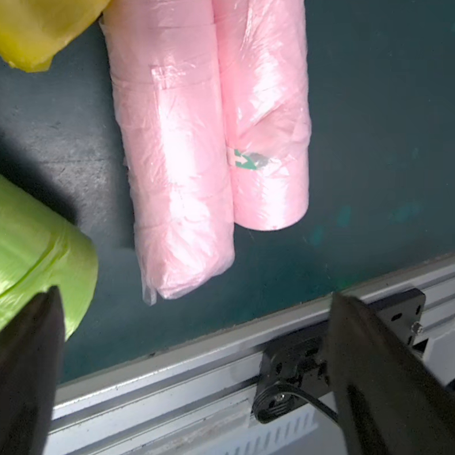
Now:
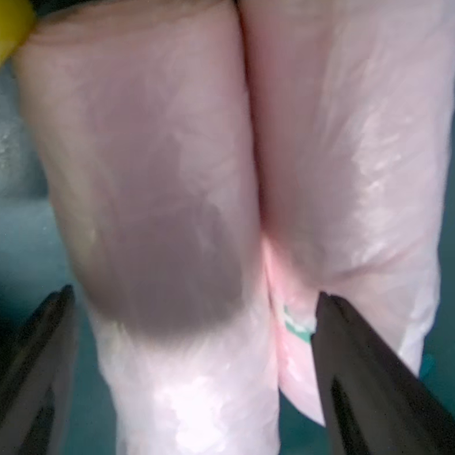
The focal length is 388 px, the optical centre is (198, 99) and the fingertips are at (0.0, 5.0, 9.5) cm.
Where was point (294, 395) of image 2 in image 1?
[242, 211]
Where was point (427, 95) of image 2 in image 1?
[291, 14]
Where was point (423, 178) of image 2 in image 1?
[295, 57]
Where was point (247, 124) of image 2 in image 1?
[215, 37]
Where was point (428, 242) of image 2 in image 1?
[301, 96]
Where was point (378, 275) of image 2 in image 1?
[279, 112]
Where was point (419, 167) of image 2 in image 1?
[292, 51]
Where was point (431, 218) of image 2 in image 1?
[301, 82]
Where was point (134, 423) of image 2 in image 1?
[164, 213]
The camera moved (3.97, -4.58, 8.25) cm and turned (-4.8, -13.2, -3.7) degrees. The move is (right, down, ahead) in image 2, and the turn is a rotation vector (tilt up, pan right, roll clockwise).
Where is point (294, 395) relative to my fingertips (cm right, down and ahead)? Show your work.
In image 1: (242, 211)
Lens distortion: small
Corrected for the turn = (242, 211) rotated by (4.8, 13.2, 3.7) degrees = (328, 187)
Parallax in y = 187 - 395 = -208 px
Pixels from centre = 187 - 99 = 88 px
Depth = (focal length * move down - pixels from centre * move ahead) / parallax = (388 * (-4.58) - 88 * 8.25) / (-208) = (-1777.04 - 726) / (-208) = -2503.04 / (-208) = 12.0 cm
Right of the camera ≈ 3.0 cm
Down from the camera ≈ 8.6 cm
From the fingertips = (right, down, depth) - fingertips = (3.0, 8.6, 12.0) - (0.0, 5.0, 9.5) = (3.0, 3.6, 2.5) cm
Is that point where the fingertips would close? no
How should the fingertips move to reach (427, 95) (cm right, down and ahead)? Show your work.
In image 1: (291, 14)
Lens distortion: small, but non-square pixels can throw off triangulation
Depth by eye ≈ 7.5 cm
Right of the camera = (x - centre x) * depth / focal length = (427 - 198) * 7.5 / 388 = 4.4 cm
Down from the camera = (y - centre y) * depth / focal length = (95 - 99) * 7.5 / 388 = -0.1 cm
From the fingertips = (right, down, depth) - fingertips = (4.4, -0.1, 7.5) - (0.0, 5.0, 9.5) = (4.4, -5.1, -2.0) cm
Is that point where the fingertips would close? no
